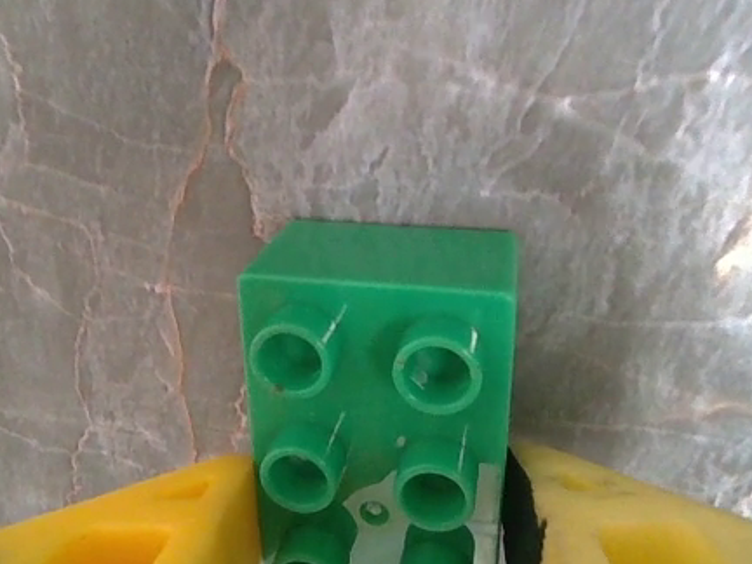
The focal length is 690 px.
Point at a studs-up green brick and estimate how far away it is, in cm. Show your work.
Location: (376, 326)
Edges: (253, 434), (507, 434)
Size in the image = 507 - 253 = 254 px
Physical size: about 3.1 cm
Distance = focal length * physical size / size in the image = 690 * 3.1 / 254 = 8.4 cm
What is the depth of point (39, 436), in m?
0.123
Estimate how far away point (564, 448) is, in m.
0.100
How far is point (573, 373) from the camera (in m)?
0.095
